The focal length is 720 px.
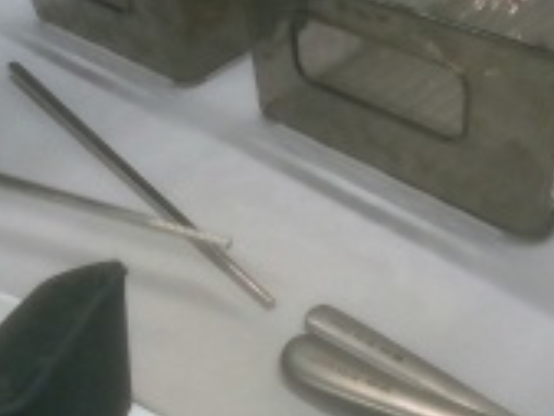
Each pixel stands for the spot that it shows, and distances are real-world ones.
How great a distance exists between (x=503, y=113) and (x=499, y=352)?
0.256ft

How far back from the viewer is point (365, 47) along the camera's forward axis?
28.2 centimetres

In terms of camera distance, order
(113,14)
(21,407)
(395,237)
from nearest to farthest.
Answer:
1. (21,407)
2. (395,237)
3. (113,14)

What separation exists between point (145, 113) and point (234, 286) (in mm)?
133

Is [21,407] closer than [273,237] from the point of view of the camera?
Yes

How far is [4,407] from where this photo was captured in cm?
6.5

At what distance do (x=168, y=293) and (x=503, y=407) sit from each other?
0.122 meters

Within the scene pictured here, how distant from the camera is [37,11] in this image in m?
0.448

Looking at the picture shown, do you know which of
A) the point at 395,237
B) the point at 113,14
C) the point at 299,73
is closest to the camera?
the point at 395,237

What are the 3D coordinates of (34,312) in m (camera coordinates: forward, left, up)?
(0.084, 0.028, -0.012)

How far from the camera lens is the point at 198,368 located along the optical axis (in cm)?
23.2

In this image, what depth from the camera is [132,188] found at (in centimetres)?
31.0

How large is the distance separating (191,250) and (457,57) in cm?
12.0

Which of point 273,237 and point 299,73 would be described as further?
point 299,73

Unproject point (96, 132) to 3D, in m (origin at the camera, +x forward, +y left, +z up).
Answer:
(0.348, 0.086, 0.036)

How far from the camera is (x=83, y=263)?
0.909 feet

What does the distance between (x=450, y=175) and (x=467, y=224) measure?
20 mm

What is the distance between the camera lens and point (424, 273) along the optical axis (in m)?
0.255

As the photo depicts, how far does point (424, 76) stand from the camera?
0.917ft

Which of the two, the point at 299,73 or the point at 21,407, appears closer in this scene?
the point at 21,407

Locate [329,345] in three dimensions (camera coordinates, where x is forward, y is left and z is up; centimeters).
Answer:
(23.3, -1.7, -4.6)

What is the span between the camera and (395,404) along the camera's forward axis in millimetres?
211

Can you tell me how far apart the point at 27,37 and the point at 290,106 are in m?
0.201
